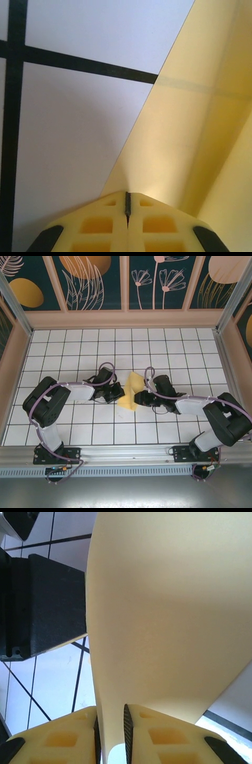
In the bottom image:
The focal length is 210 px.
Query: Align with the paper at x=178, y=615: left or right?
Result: Right.
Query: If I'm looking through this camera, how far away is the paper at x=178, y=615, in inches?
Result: 4.7 inches.
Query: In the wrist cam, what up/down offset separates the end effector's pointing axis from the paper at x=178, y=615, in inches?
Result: Up by 1.2 inches.
